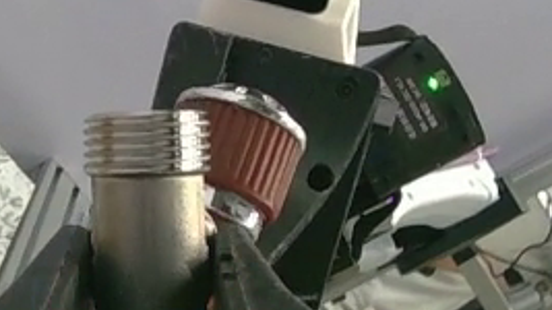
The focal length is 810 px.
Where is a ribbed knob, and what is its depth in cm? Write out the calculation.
Location: (257, 141)
Opposite edges: (177, 100), (295, 177)
Size in pixels = √((295 − 177)² + (177 − 100)²) = 141 px
True size ≈ 3.7 cm
Depth = focal length × true size ÷ size in pixels = 810 × 3.7 ÷ 141 = 21.3 cm
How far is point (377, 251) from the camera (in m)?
0.59
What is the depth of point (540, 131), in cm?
84.8
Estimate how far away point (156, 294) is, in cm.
11.3
